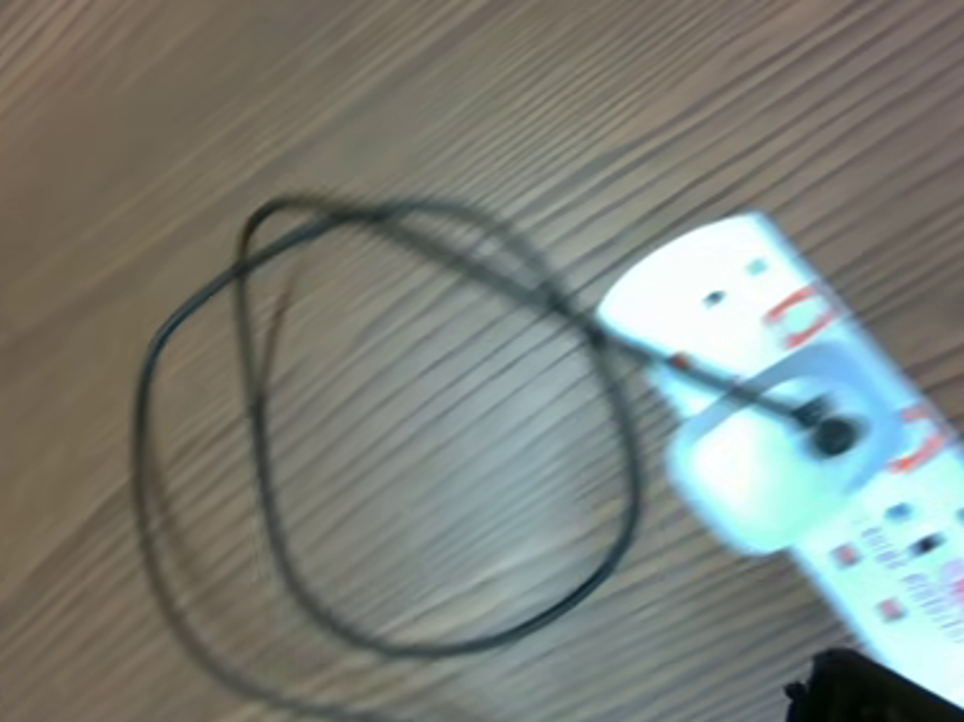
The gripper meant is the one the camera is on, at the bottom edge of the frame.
fingertips to the power strip seen at (949, 580) - 25cm
